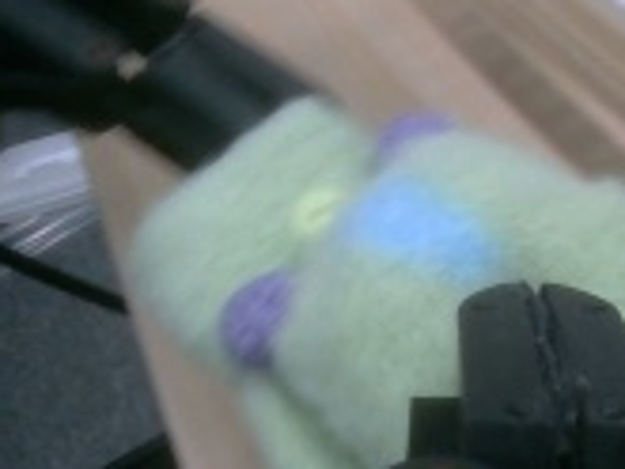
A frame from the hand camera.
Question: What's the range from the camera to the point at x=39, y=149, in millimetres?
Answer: 1426 millimetres

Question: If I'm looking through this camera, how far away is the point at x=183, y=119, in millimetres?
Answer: 163 millimetres

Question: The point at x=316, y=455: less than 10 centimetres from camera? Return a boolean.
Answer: False

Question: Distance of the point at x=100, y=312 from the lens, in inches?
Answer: 46.7 inches

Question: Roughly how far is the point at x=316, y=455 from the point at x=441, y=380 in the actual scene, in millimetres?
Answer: 30 millimetres

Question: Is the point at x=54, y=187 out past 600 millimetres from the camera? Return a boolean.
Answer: True

